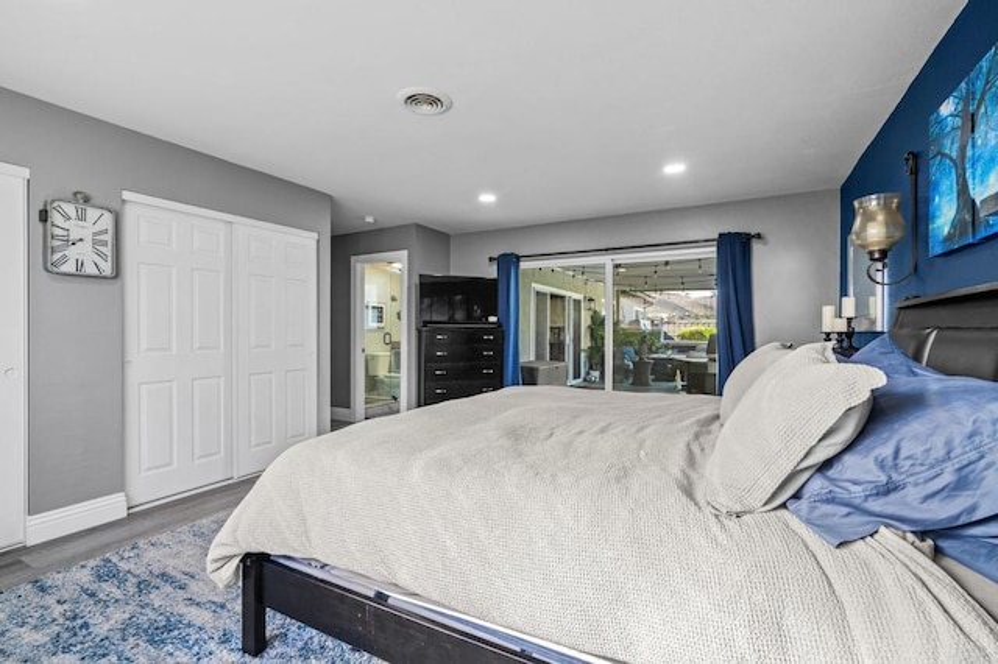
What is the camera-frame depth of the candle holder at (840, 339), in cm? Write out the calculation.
Opposite edges: (843, 317), (843, 356)
Real span across the line of sight ≈ 25.6 cm
Apparent span = 356 - 317 = 39 px
Focal length ≈ 470 px
Distance = focal length · real span / apparent span = 470 · 25.6 / 39 = 308.5 cm
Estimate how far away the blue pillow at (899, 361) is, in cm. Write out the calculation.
Opposite edges: (865, 344), (938, 375)
Real span across the line of sight ≈ 25.0 cm
Apparent span = √((938 - 865)² + (375 - 344)²) = 79 px
Distance = focal length · real span / apparent span = 470 · 25.0 / 79 = 148.7 cm
